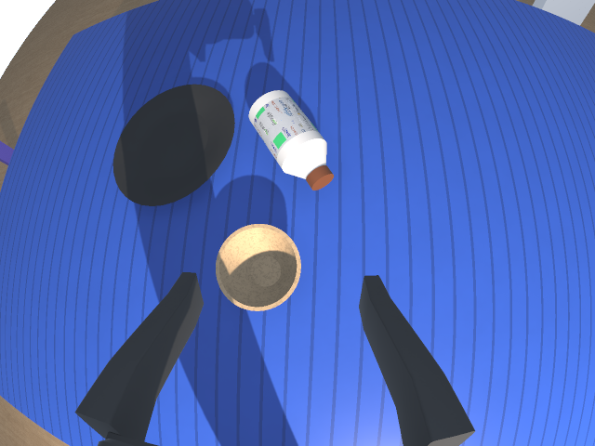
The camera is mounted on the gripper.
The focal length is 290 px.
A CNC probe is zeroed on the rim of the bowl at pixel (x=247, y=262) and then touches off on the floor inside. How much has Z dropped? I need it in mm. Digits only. 43
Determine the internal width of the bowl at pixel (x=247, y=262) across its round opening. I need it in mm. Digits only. 84
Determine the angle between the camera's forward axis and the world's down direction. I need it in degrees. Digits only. 17
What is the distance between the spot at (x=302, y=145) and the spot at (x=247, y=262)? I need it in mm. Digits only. 149
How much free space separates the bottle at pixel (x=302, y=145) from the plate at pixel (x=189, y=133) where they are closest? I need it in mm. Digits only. 27
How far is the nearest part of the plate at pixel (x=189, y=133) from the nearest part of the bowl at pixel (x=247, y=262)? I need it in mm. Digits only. 96
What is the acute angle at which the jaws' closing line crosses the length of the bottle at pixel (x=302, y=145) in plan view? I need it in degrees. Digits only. 59
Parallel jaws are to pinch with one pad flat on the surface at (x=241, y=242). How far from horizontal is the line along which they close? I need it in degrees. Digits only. 26
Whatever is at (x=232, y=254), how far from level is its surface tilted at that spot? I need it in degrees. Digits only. 63
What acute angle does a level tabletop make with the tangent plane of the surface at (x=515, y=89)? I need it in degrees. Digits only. 0
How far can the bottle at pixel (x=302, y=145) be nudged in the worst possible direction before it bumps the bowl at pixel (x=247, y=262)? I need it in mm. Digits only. 62
